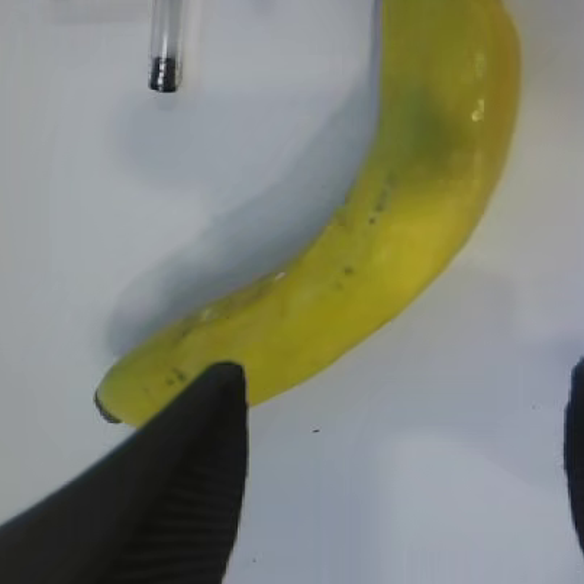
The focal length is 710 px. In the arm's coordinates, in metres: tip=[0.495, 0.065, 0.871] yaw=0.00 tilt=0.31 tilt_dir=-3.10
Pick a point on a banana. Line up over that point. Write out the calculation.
Banana: at (406, 177)
Going straight down, the gripper lands at: (507, 217)
Gap right in the image ≈ -0.019 m
Gap up in the image ≈ 0.022 m
Image right, in the arm's axes = (cos(yaw), sin(yaw)) = (cos(0.00), sin(0.00)) = (1.000, 0.000)
Image up, in the arm's axes = (-sin(yaw), cos(yaw)) = (0.000, 1.000)
Move = gap right · image right + gap up · image up = -0.019 · (1.000, 0.000) + 0.022 · (0.000, 1.000) = (-0.019, 0.022) m
Goal = tip + move = (0.495, 0.065) + (-0.019, 0.022) = (0.476, 0.087) m
Distance to move = √((-0.019)² + 0.022²) = 0.029 m
Lined up already (within 0.02 m)? 0.029 ≥ 0.02, so no
